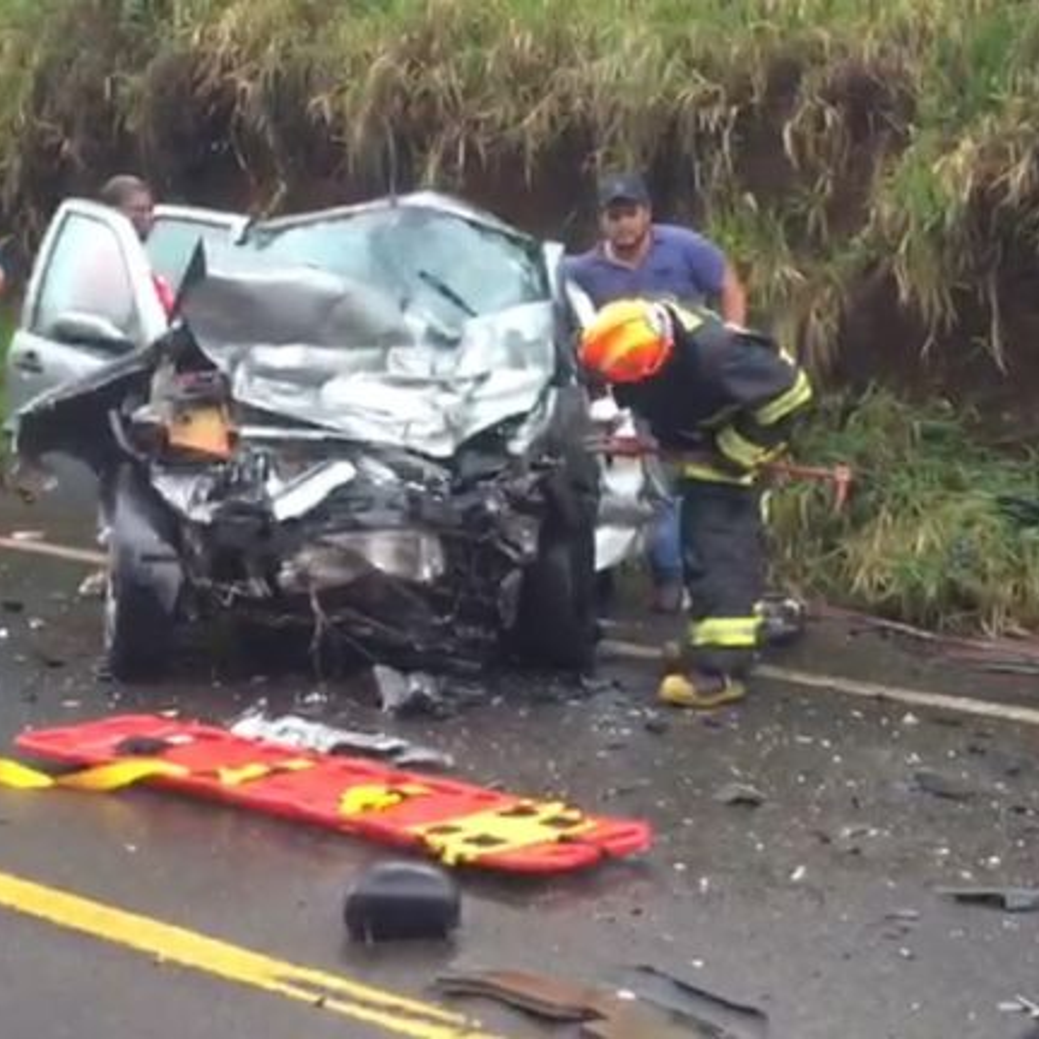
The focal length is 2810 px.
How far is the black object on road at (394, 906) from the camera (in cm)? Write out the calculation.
Opposite edges: (342, 904), (461, 903)
True size ≈ 26.2 cm
Size in the image = √((461 − 342)² + (904 − 903)²) = 119 px
Depth = focal length × true size / size in the image = 2810 × 26.2 / 119 = 618.7 cm
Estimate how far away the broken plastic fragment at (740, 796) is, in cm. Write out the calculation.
Opposite edges: (715, 793), (766, 797)
True size ≈ 14.0 cm
Size in the image = √((766 − 715)² + (797 − 793)²) = 51 px
Depth = focal length × true size / size in the image = 2810 × 14.0 / 51 = 771.4 cm
